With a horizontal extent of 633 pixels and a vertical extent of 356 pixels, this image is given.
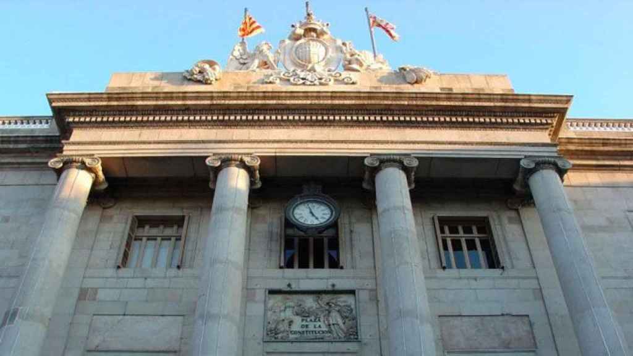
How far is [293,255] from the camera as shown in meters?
21.0

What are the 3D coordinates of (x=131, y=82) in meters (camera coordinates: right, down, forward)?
(-6.92, -3.58, 23.92)

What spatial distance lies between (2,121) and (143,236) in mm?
8144

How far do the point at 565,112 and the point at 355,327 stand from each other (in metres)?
10.8

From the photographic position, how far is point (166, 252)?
2127 cm

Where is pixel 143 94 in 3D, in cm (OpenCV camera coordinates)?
(-599, -288, 2211)

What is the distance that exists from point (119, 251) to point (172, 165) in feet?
10.9

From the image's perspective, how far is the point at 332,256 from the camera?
69.2 ft

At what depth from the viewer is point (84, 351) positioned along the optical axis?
1834cm

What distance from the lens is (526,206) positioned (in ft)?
72.8

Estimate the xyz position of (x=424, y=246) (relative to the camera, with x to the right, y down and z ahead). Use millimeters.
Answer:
(3547, 2246, 20984)

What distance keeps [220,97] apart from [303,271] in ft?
22.0

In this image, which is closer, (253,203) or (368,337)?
(368,337)

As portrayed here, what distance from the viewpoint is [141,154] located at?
2127 centimetres

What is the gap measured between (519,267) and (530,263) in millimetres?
445

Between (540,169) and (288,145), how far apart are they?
27.3 ft

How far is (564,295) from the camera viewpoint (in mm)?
18109

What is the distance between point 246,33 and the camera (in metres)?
26.6

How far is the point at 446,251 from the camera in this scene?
840 inches

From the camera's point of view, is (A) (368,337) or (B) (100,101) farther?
(B) (100,101)
